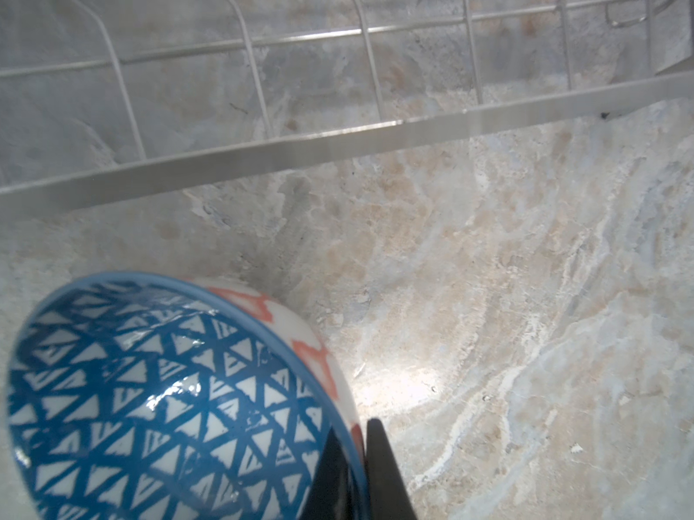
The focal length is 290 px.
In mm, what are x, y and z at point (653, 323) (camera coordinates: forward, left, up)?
(173, -195, -38)

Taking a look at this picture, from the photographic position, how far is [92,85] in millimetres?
128

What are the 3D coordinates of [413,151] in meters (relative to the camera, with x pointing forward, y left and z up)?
(0.146, -0.034, 0.051)

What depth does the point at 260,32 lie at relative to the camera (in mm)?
134

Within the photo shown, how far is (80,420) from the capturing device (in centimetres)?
11.6

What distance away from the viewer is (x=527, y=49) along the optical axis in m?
0.149

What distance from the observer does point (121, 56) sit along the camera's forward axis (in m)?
0.128

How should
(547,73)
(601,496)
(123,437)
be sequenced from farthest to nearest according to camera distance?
1. (601,496)
2. (547,73)
3. (123,437)

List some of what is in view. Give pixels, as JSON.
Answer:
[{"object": "blue-triangle bowl", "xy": [155, 397]}]

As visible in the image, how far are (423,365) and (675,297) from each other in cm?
17.1

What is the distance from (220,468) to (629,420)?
0.802ft

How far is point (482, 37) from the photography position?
0.479 ft

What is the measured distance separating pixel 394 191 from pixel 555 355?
13.4cm

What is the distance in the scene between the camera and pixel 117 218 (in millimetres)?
133

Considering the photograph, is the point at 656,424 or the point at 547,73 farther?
the point at 656,424

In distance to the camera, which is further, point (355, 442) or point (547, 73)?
point (547, 73)

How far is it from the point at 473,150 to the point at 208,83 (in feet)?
0.425

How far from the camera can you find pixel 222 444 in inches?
5.19
